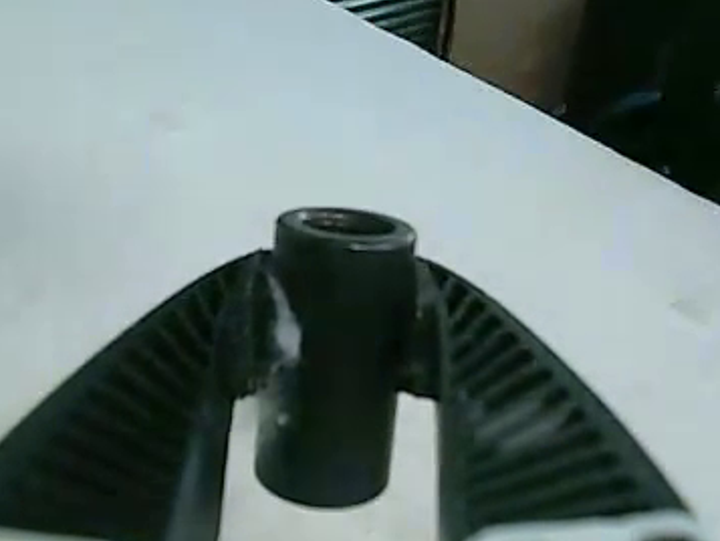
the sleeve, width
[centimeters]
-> 1.9 cm
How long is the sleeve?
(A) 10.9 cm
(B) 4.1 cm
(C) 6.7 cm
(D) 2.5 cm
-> B
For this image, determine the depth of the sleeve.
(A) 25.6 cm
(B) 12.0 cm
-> B
